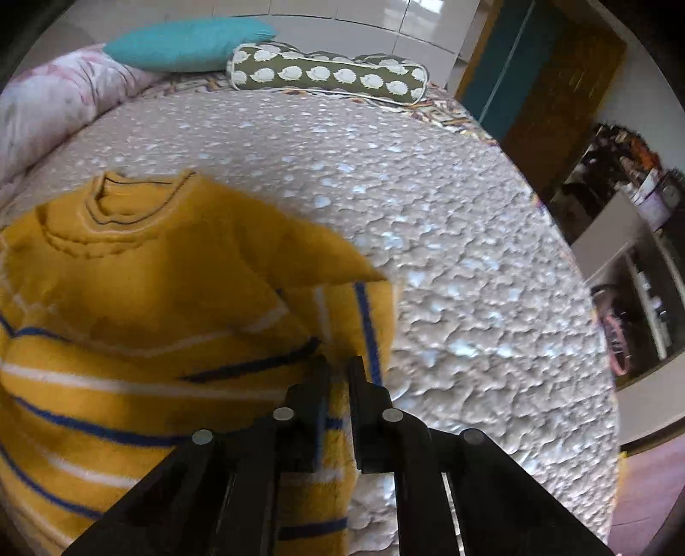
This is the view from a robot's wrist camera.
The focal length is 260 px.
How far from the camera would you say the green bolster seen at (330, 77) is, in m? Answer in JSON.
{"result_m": 0.387}
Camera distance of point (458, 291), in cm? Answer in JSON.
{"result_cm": 18.8}
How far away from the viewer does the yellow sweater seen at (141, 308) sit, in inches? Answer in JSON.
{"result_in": 4.7}
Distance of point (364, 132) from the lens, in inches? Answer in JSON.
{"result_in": 12.2}
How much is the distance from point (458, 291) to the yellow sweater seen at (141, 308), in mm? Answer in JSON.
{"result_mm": 215}
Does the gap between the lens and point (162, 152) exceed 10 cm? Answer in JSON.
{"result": true}
